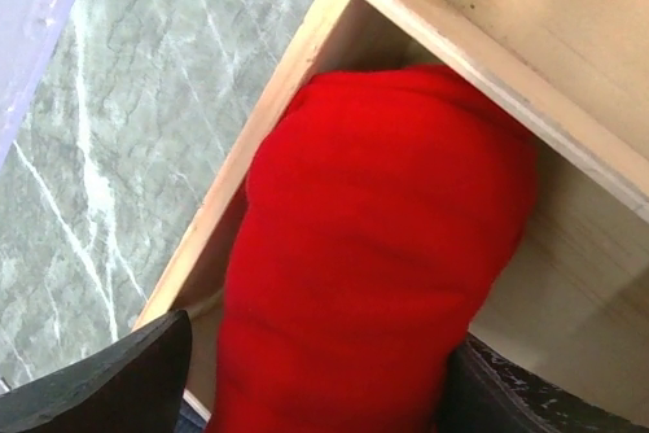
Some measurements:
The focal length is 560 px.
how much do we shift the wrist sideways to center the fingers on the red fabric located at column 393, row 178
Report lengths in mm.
Roughly 18 mm to the right.
